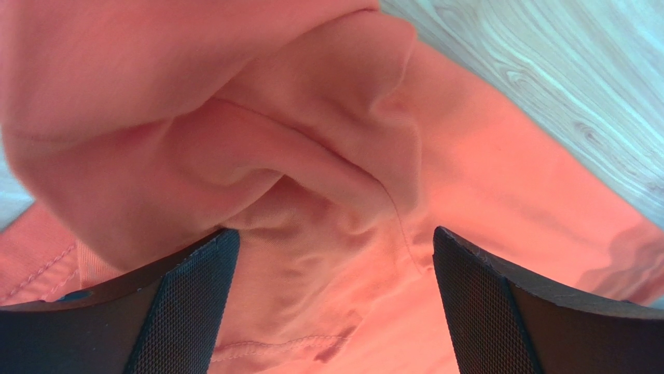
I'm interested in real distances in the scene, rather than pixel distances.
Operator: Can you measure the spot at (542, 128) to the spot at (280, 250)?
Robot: 6.4 inches
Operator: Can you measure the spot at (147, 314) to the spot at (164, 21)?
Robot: 3.3 inches
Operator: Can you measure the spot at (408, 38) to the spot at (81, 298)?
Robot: 5.0 inches
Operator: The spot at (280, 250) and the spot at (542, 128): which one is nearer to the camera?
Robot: The spot at (280, 250)
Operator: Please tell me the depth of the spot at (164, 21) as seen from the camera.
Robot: 3.9 inches
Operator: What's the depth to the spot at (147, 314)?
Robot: 3.1 inches
